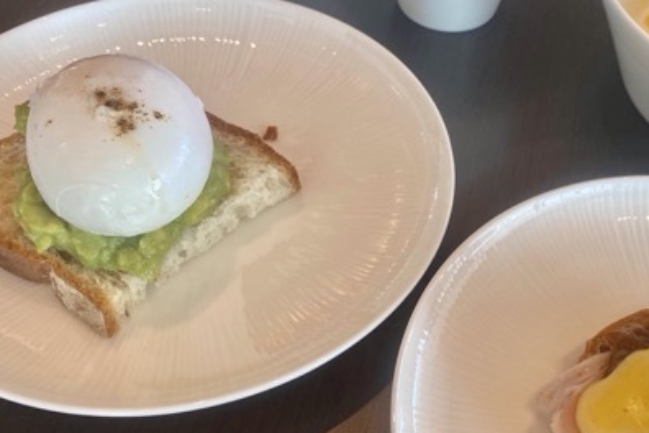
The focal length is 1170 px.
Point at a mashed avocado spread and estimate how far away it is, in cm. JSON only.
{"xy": [113, 246], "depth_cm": 36.4}
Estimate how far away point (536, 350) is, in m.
0.365
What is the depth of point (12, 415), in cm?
34.3
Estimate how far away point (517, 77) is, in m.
0.460
